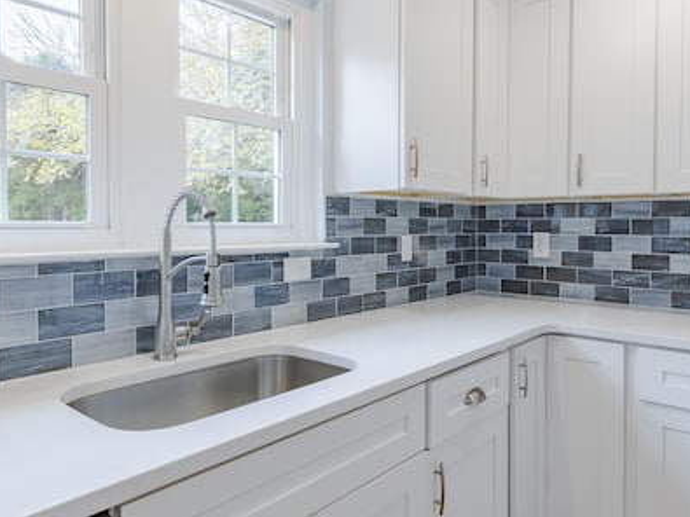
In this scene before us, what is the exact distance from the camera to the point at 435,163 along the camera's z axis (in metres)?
2.00

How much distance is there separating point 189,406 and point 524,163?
1751 millimetres

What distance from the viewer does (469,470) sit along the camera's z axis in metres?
1.60

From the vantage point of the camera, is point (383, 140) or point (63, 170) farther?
point (383, 140)

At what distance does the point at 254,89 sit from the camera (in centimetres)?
188

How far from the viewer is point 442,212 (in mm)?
2635

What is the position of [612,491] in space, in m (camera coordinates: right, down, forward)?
(0.93, 0.81, 1.85)

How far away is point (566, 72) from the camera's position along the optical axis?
2.23 metres

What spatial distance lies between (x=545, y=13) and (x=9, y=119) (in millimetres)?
2094

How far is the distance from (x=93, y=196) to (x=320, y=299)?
0.90 m

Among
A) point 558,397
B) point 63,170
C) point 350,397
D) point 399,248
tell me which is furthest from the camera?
point 399,248

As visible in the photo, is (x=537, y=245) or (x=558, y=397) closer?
(x=558, y=397)

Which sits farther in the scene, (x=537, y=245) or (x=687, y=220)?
(x=537, y=245)

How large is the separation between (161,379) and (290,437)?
505 millimetres

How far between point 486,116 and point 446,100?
32 centimetres

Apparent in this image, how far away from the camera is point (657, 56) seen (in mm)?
2005

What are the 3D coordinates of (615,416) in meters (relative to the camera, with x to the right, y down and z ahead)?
(0.93, 0.54, 1.83)

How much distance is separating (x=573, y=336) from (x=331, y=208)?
1.02 meters

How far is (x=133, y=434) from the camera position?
0.95 m

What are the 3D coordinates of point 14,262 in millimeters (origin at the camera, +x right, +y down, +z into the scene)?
(-760, 9, 1218)

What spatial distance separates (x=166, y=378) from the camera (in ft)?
4.56

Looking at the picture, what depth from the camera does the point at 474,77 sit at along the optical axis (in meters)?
2.18

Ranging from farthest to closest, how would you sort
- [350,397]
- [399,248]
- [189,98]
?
1. [399,248]
2. [189,98]
3. [350,397]
